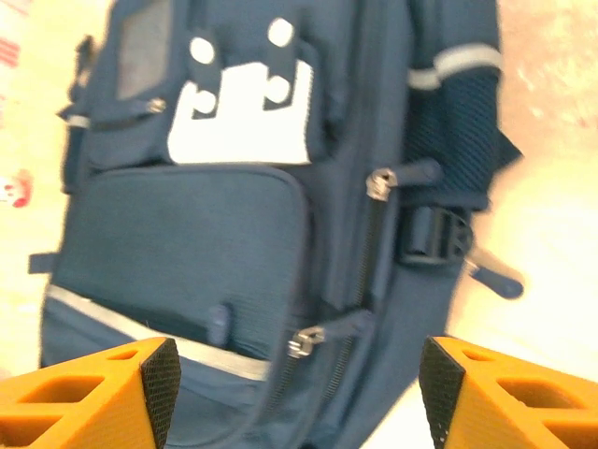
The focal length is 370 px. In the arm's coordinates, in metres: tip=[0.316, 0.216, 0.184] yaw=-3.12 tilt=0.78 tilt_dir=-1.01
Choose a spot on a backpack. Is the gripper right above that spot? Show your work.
Backpack: at (187, 243)
Spot straight below the gripper: (399, 328)
Offset right in the image ≈ -0.114 m
Offset up in the image ≈ 0.048 m
Image right, in the arm's axes = (cos(yaw), sin(yaw)) = (cos(-3.12), sin(-3.12)) = (-1.000, -0.022)
Image up, in the arm's axes = (-sin(yaw), cos(yaw)) = (0.022, -1.000)
Move = offset right × image right + offset up × image up = -0.114 × (-1.000, -0.022) + 0.048 × (0.022, -1.000) = (0.115, -0.045) m
Goal = tip + move = (0.316, 0.216) + (0.115, -0.045) = (0.431, 0.171) m
Distance to move = √(0.115² + (-0.045)²) = 0.123 m
Lined up (within 0.02 m)? 0.123 ≥ 0.02, so no
